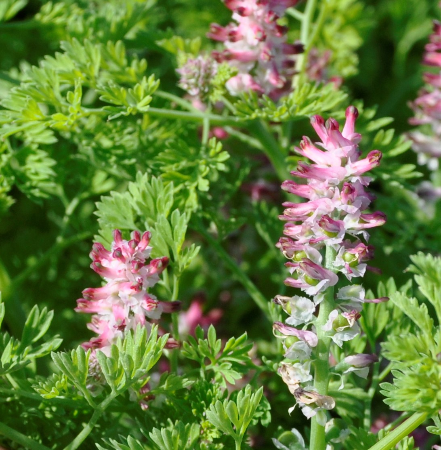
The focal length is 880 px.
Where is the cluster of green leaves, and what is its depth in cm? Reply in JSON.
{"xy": [291, 103], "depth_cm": 12.6}
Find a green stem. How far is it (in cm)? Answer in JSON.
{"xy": [238, 272], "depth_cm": 13.3}
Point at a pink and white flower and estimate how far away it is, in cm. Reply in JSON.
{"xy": [122, 290], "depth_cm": 11.2}
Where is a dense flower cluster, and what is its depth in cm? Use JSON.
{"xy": [309, 244], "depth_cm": 10.7}
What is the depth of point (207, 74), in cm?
13.3
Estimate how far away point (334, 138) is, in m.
0.11
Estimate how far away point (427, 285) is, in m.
0.11
